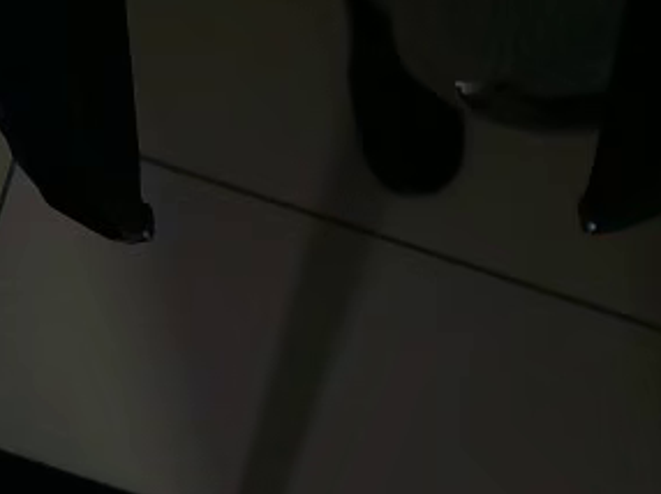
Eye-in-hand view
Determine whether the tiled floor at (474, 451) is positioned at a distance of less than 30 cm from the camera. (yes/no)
No
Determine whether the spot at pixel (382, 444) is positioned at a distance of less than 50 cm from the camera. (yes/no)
No
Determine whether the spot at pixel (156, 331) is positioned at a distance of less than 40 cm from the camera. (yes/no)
No
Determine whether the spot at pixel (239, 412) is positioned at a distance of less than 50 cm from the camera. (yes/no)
No
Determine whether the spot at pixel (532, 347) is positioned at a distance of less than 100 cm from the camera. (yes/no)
Yes
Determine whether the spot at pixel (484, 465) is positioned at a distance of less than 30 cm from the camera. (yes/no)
No
